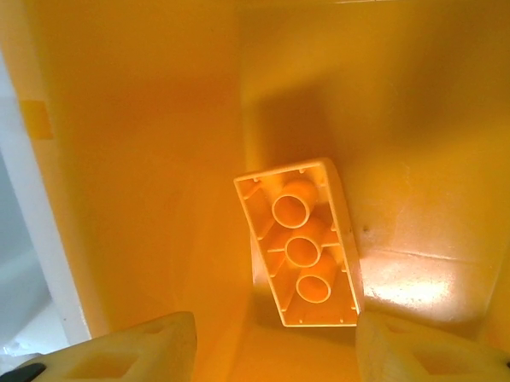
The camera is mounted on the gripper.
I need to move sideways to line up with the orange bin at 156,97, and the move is 30 millimetres left.
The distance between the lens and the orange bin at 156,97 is 85 millimetres.
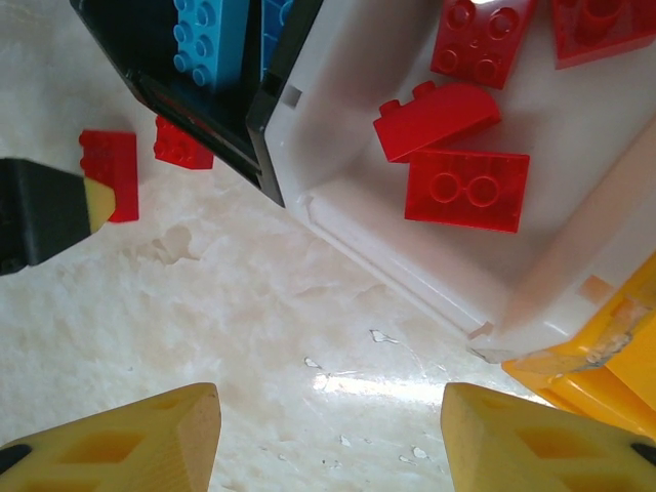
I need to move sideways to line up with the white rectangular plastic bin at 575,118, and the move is 105 millimetres right.
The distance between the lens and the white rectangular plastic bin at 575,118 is 169 millimetres.
